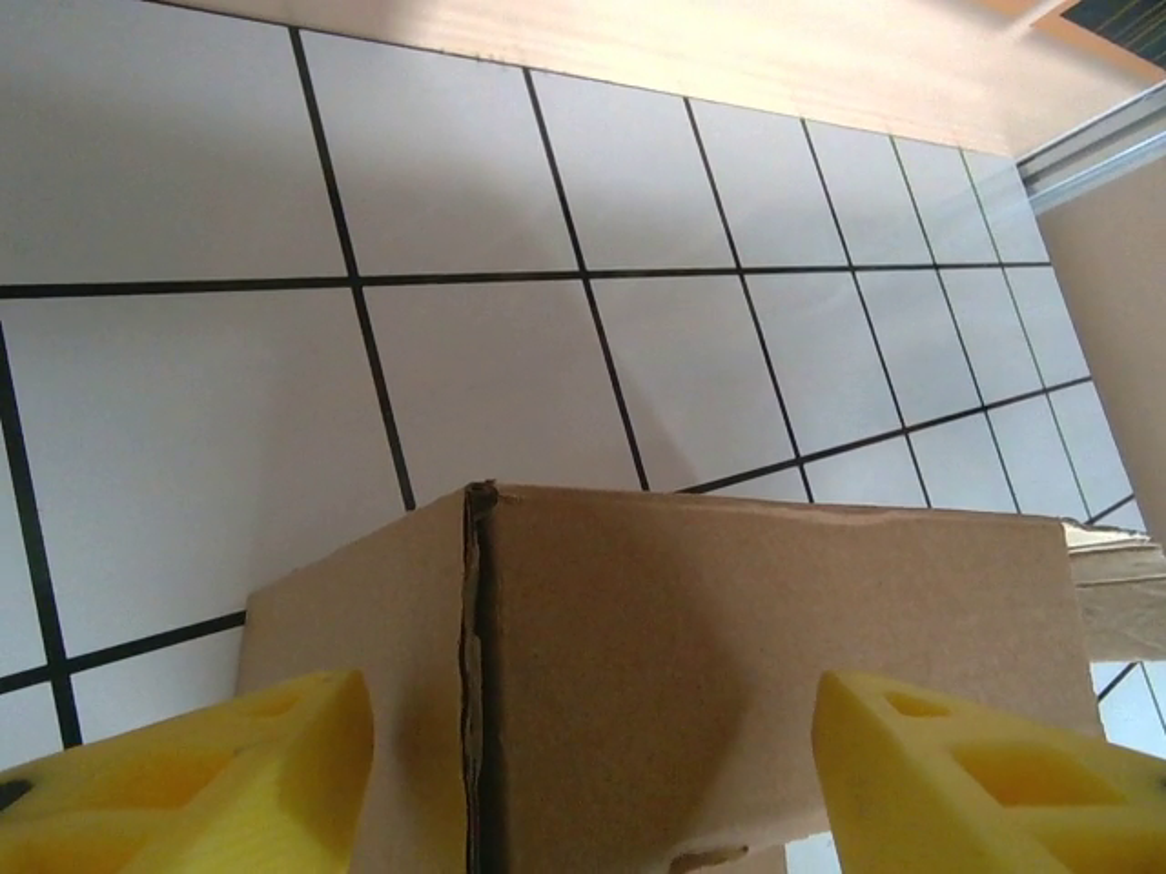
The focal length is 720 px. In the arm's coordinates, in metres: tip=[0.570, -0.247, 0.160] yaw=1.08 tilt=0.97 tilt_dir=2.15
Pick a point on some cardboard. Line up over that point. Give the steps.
Cardboard: at (638, 645)
Going straight down, the gripper lands at: (590, 703)
Gap right in the picture ≈ 0.004 m
Gap up in the picture ≈ 0.007 m
Picture right, in the arm's axes = (cos(yaw), sin(yaw)) = (cos(1.08), sin(1.08)) = (0.471, 0.882)
Picture up, in the arm's axes = (-sin(yaw), cos(yaw)) = (-0.882, 0.471)
Move = gap right × picture right + gap up × picture up = 0.004 × (0.471, 0.882) + 0.007 × (-0.882, 0.471) = (-0.004, 0.007) m
Target = tip + move = (0.570, -0.247) + (-0.004, 0.007) = (0.566, -0.240) m
Length of the move = √((-0.004)² + 0.007²) = 0.008 m
Lined up before the move (within 0.02 m)? 0.008 < 0.02, so yes
